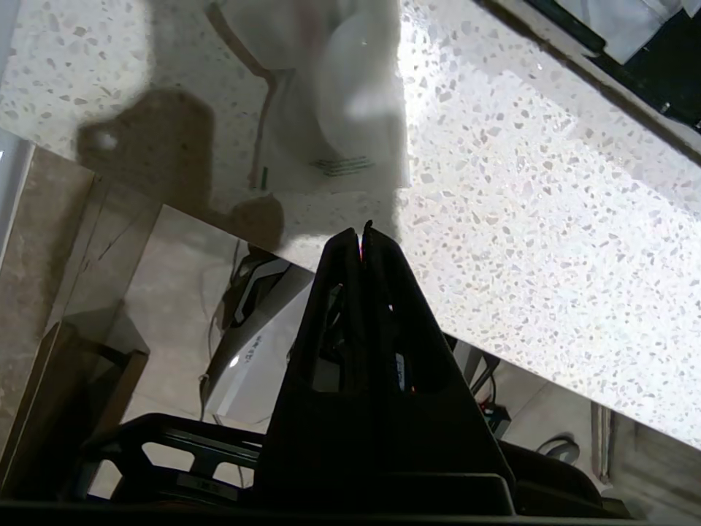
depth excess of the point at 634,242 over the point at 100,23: 6.6 centimetres
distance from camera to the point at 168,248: 110.6 centimetres
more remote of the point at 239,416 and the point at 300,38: the point at 239,416
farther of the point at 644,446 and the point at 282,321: the point at 644,446
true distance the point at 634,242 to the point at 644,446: 166.2 centimetres
